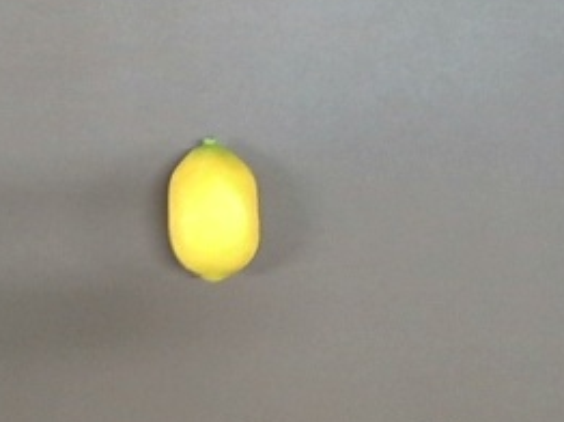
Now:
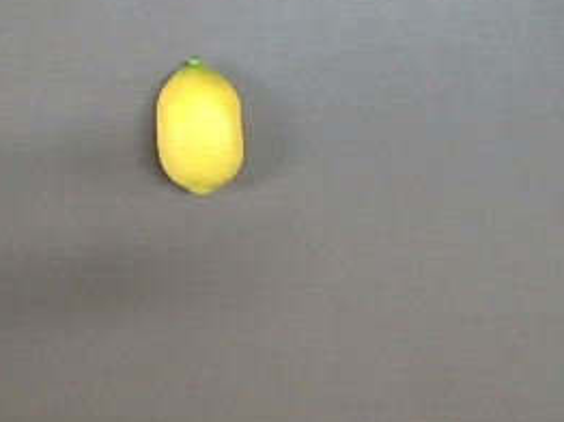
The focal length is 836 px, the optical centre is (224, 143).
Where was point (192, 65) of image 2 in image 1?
[207, 145]
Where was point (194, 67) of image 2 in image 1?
[209, 148]
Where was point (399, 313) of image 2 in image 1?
[419, 406]
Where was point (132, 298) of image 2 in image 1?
[138, 385]
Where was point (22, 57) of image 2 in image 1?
[30, 131]
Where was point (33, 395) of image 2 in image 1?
out of view
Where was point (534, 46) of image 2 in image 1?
out of view
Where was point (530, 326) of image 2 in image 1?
out of view
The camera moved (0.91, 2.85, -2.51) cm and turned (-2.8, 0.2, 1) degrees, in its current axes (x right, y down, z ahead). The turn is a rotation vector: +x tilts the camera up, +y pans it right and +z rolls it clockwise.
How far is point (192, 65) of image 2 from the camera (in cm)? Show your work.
In image 1: (207, 145)
Lens distortion: small
With the camera's turn undone = (207, 145) rotated by (2.8, -0.2, -1) degrees = (204, 104)
Disparity in y = 104 - 65 = 39 px
Pixels from centre = 104 - 143 = -39 px
Depth = (focal length * move down - pixels from centre * move ahead) / disparity = (836 * 2.85 - (-39) * (-2.51)) / 39 = (2382.6 - 97.89) / 39 = 2284.71 / 39 = 58.6 cm
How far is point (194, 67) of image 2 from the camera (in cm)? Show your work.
In image 1: (209, 148)
Lens distortion: small
With the camera's turn undone = (209, 148) rotated by (2.8, -0.2, -1) degrees = (206, 107)
Disparity in y = 107 - 67 = 40 px
Pixels from centre = 107 - 143 = -36 px
Depth = (focal length * move down - pixels from centre * move ahead) / disparity = (836 * 2.85 - (-36) * (-2.51)) / 40 = (2382.6 - 90.36) / 40 = 2292.24 / 40 = 57.3 cm
